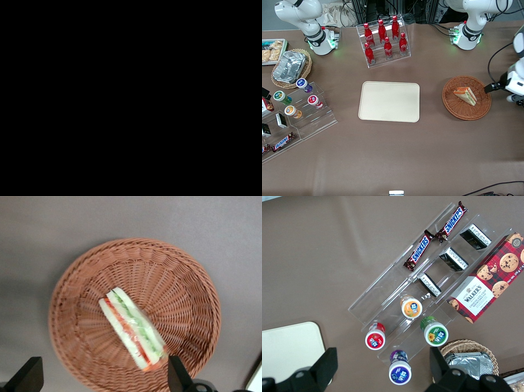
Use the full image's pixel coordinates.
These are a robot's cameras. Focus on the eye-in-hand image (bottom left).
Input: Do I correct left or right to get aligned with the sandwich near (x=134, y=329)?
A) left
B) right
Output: B
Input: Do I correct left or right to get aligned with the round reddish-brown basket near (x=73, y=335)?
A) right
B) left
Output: B
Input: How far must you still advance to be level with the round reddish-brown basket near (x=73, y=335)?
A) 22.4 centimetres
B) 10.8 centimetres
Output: A
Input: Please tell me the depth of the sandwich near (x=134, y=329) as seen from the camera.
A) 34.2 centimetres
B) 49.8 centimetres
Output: A
